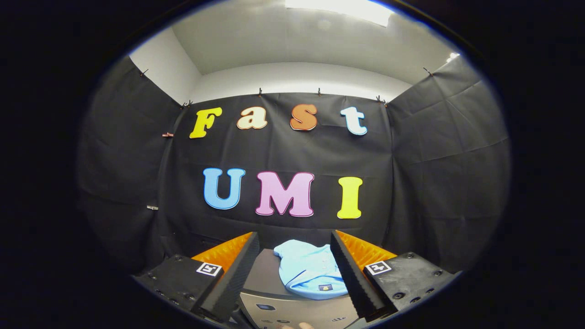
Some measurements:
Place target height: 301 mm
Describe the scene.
A fisheye view shows large colourful letters spelling "Fast UMI" on black fabric. In front, two gripper jaws frame a light-blue piece of cloth resting on a boxy object with a dark top and a pale front.
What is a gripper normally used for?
Grasping and holding objects
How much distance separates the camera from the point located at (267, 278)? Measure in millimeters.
282
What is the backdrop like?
Black fabric hangs around the area, with a pale wall and ceiling above.
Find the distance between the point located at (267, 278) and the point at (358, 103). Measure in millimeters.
1329
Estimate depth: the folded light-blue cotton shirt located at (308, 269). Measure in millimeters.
319
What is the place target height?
301 mm
